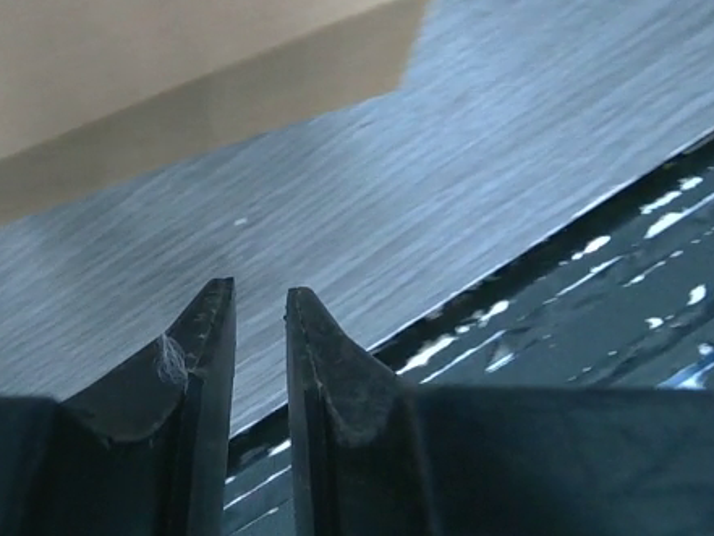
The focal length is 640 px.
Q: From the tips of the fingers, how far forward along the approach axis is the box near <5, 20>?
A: 1.2 centimetres
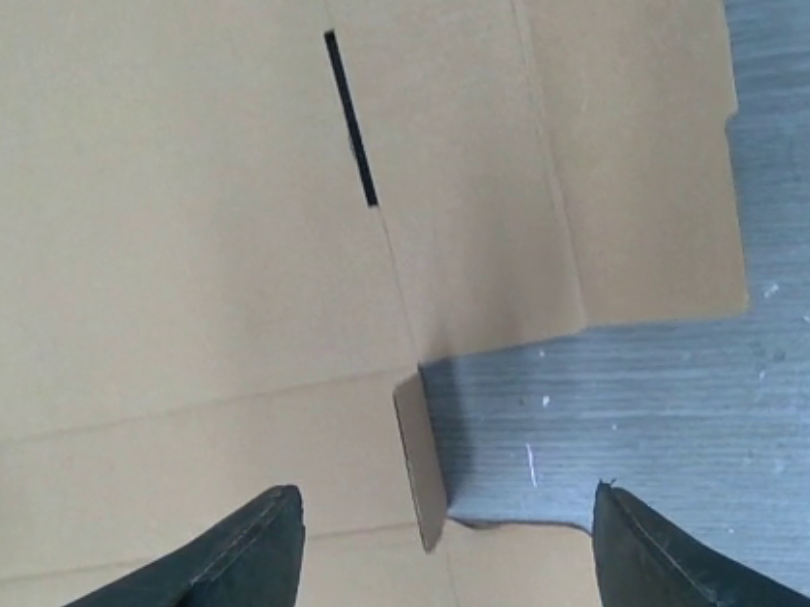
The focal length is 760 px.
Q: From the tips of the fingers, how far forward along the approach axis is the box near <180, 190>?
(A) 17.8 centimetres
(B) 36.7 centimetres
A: (A)
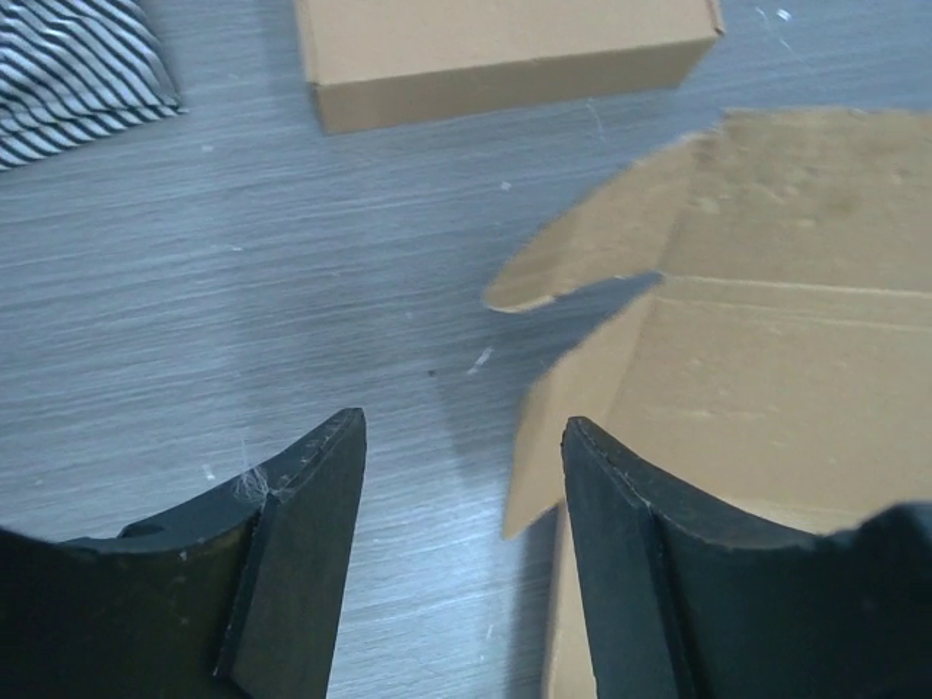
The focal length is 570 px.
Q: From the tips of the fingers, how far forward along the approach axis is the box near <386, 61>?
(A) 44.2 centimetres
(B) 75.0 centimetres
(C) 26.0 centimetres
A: (C)
